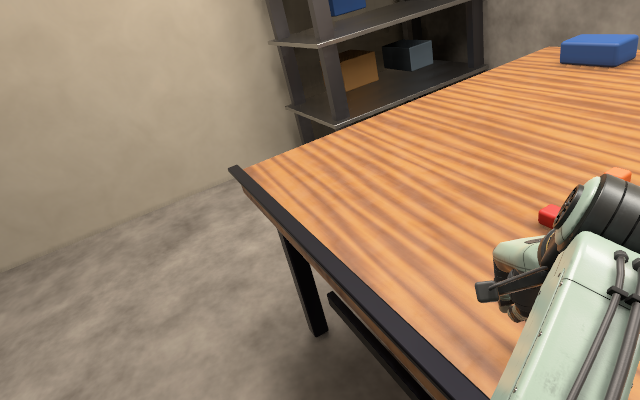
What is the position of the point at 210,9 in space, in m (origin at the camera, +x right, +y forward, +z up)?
(-0.785, 2.907, 1.366)

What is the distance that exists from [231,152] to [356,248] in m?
2.647

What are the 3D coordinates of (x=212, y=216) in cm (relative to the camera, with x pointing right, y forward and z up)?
(-77.2, 291.2, -11.9)

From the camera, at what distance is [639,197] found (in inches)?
11.39

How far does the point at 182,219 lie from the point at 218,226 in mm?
382

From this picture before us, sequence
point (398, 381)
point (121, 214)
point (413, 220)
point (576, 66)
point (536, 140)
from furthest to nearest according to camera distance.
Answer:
point (121, 214) > point (576, 66) > point (398, 381) > point (536, 140) > point (413, 220)

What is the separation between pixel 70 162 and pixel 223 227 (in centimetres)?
118.4

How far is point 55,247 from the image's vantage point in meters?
2.976

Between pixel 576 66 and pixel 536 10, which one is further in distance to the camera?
pixel 536 10

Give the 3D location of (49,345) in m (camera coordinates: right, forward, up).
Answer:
(-1.381, 2.069, -0.743)

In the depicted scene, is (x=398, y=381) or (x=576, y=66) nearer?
(x=398, y=381)

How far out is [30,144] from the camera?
268.9 centimetres

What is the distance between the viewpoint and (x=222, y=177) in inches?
133.21

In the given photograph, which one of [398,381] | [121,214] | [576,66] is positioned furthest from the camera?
[121,214]

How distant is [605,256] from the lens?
270 mm

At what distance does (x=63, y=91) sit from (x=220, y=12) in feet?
3.923

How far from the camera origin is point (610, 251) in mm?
273

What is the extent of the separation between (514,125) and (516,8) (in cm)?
186.5

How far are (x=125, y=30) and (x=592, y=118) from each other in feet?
9.024

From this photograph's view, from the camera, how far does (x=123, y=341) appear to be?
197.4 cm

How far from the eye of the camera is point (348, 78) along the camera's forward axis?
296.8 cm

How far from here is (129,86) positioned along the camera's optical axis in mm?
2839

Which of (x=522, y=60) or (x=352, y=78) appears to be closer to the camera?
(x=522, y=60)
